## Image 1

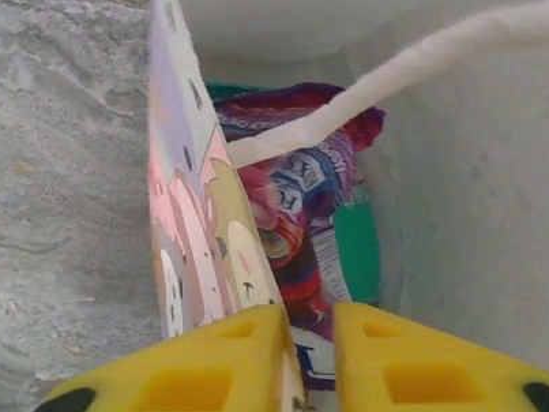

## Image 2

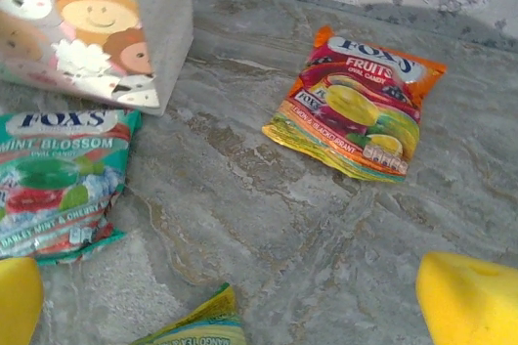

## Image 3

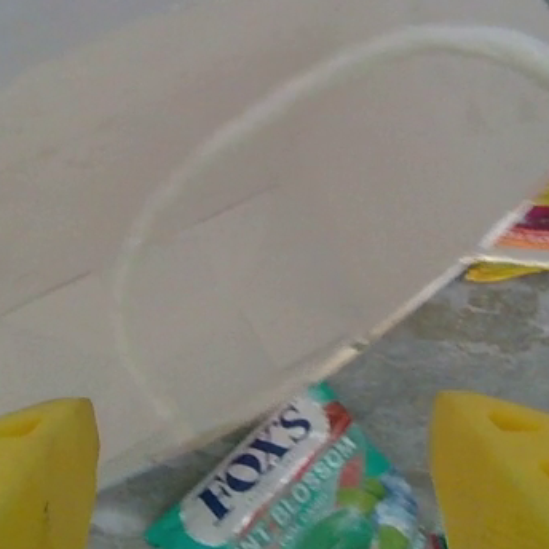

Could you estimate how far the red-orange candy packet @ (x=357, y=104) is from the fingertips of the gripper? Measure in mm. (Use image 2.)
roughly 289 mm
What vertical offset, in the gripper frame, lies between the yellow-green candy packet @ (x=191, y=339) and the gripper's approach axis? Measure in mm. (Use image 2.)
down: 161 mm
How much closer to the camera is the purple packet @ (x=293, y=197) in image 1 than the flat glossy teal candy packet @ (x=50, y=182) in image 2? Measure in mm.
79 mm
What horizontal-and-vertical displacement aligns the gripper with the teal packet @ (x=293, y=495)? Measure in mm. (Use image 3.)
right: 19 mm, down: 224 mm
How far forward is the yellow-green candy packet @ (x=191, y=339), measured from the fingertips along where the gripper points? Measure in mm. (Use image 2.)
roughly 99 mm
